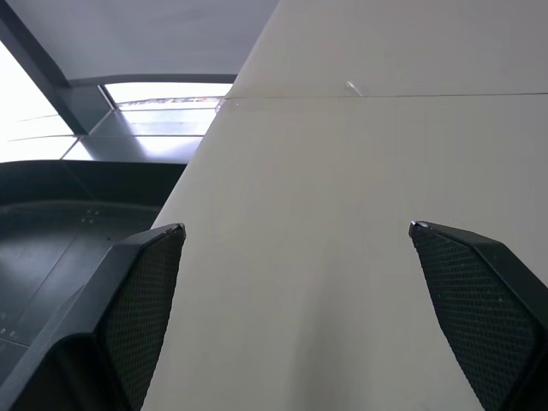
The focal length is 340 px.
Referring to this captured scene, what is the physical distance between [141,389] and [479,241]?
0.080 m

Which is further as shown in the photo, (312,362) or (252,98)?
(252,98)

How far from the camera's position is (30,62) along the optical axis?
1.060 m

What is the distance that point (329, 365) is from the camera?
0.152 m

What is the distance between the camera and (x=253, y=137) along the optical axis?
0.964 ft

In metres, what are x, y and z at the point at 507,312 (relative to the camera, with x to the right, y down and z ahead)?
(0.046, 0.020, 0.062)

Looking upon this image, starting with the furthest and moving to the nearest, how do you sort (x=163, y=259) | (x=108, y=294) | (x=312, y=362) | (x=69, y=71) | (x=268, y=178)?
(x=69, y=71) → (x=268, y=178) → (x=312, y=362) → (x=163, y=259) → (x=108, y=294)

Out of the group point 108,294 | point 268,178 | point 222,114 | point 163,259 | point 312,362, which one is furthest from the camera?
point 222,114

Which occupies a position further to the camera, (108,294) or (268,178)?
(268,178)

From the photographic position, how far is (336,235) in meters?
0.202

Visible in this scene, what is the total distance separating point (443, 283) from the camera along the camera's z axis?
0.278 ft

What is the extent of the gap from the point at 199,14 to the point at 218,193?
2.373 ft

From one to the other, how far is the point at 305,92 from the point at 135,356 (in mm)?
304

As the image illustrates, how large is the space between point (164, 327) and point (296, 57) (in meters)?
0.366

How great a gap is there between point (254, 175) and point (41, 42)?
3.710 ft

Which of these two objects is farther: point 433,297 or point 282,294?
point 282,294

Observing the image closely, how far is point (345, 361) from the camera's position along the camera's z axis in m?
0.150

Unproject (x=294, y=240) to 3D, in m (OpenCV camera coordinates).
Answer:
(0.016, 0.020, 0.206)

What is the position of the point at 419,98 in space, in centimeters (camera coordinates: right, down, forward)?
(13.1, -9.4, 28.4)

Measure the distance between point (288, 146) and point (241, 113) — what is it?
0.077 m

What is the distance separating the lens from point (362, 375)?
14.1 cm

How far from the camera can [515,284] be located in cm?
6.2

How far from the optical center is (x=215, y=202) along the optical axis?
247 mm
